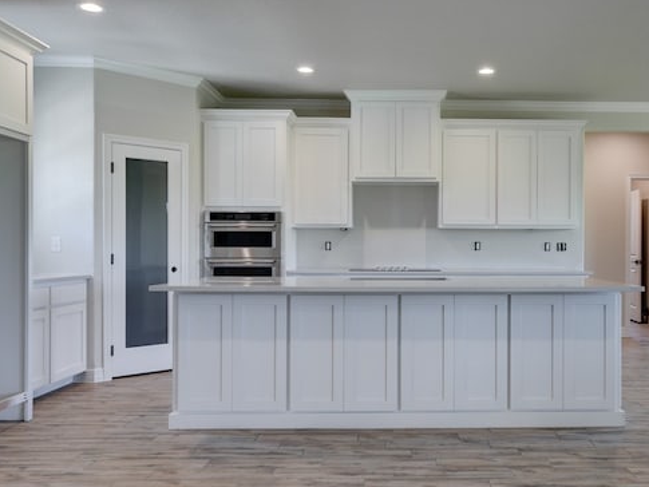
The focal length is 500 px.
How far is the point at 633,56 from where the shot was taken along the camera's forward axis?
153 inches

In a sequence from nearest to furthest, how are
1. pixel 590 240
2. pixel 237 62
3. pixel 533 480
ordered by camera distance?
pixel 533 480 < pixel 237 62 < pixel 590 240

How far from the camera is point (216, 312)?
3.14 m

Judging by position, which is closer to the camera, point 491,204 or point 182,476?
point 182,476

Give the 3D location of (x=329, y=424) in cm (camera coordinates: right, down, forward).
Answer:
(4, 111, 310)

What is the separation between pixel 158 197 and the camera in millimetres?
4630

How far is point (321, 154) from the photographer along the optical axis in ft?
16.9

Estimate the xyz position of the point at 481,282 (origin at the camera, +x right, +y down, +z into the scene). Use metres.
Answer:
(1.00, 0.25, 3.13)

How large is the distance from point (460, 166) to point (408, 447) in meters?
3.11

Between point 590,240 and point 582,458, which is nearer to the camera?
point 582,458

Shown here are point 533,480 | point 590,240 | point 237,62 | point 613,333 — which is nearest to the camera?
point 533,480

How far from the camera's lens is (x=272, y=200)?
193 inches

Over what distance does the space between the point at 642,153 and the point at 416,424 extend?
541 centimetres

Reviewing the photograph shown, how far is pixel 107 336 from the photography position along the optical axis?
4428mm

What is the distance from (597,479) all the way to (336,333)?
5.14 ft

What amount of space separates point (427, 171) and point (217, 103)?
2.33 m

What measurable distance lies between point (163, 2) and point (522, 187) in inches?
144

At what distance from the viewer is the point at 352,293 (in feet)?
9.96

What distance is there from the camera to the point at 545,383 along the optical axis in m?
3.04

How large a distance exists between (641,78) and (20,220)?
5.16 metres

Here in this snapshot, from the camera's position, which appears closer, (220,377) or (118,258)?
(220,377)

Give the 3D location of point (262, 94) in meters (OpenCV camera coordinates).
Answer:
(-0.64, -1.57, 5.32)

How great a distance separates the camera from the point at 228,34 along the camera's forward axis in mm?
3704
